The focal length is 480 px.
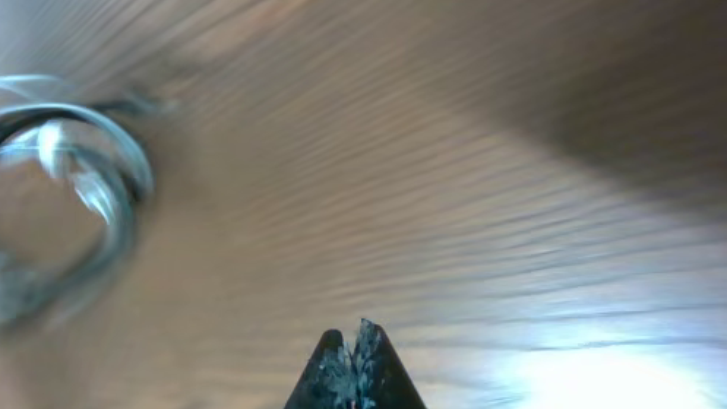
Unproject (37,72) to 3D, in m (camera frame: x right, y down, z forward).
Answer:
(-0.266, -0.108, 0.370)

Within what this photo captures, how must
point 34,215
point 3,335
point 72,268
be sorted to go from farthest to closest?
point 3,335, point 34,215, point 72,268

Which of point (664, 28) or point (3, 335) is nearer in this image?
point (664, 28)

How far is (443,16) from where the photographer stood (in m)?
0.18

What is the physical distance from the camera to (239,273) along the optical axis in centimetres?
25.2

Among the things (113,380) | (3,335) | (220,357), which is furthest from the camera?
(3,335)

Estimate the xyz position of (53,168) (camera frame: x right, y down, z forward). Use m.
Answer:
(-0.247, -0.029, 0.364)

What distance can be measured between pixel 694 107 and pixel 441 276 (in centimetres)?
9.8

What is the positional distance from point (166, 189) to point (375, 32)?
0.540ft

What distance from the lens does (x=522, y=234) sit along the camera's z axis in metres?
0.17

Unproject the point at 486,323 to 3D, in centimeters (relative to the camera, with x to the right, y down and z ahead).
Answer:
(4.5, 4.4, 17.8)

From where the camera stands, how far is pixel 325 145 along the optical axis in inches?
8.40

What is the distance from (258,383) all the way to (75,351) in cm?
21.1

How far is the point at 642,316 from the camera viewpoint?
0.492 feet

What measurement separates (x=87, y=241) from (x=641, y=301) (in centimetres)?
35.0

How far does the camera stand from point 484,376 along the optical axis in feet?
0.59

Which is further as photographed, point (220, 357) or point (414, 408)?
point (220, 357)

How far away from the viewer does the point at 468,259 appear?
0.590ft

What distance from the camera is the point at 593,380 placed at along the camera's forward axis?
0.16 metres

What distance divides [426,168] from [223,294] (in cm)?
14.1

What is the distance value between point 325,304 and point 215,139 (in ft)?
0.36

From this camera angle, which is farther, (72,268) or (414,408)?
(72,268)

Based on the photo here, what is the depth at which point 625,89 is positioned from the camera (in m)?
0.15
